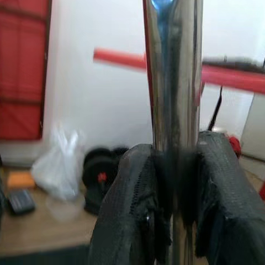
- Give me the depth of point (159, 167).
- 7.9 centimetres
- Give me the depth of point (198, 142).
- 8.1 centimetres
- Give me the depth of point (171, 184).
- 7.8 centimetres
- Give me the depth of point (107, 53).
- 59.7 centimetres
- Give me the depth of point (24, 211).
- 103.5 centimetres
